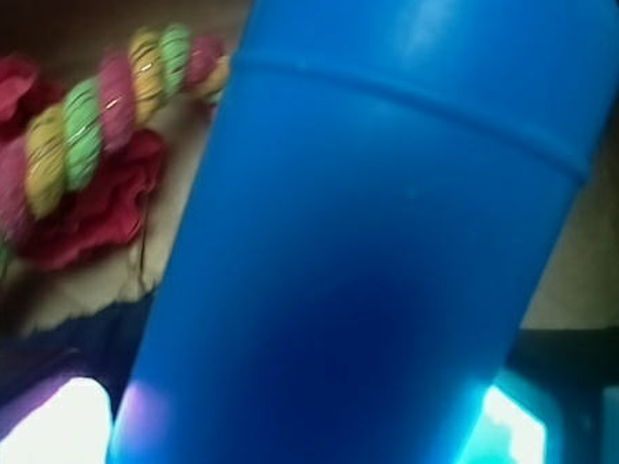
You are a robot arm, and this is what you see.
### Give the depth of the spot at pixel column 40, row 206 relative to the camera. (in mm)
101 mm.

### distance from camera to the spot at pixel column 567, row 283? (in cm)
15.9 cm.

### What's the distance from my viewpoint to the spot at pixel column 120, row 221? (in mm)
137 mm.

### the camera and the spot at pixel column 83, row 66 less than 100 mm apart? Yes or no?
No.

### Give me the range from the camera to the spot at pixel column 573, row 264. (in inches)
6.3 in.

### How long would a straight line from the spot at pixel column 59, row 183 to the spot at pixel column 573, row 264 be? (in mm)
161 mm.

